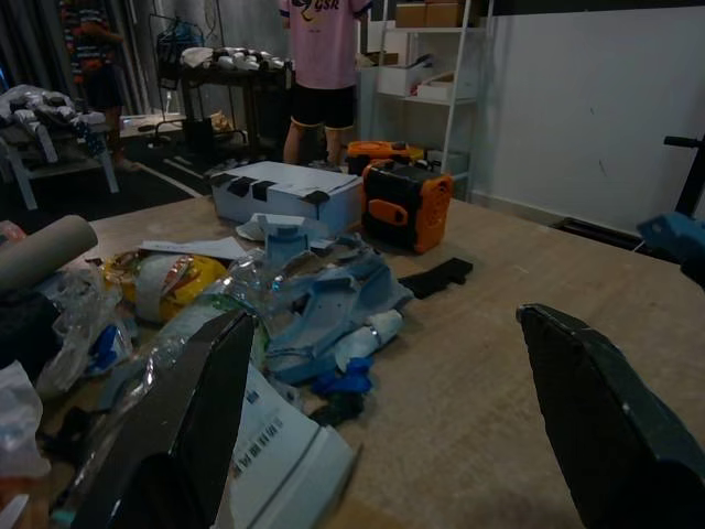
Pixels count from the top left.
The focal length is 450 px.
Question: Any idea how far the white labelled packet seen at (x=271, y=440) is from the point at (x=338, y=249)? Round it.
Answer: 28 centimetres.

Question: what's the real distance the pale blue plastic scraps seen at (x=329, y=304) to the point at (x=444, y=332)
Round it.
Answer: 9 centimetres.

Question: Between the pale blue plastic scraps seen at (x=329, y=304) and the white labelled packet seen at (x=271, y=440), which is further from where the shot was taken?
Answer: The pale blue plastic scraps.

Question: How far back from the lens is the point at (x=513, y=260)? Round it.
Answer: 46 centimetres.

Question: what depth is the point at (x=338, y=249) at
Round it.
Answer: 48 centimetres.

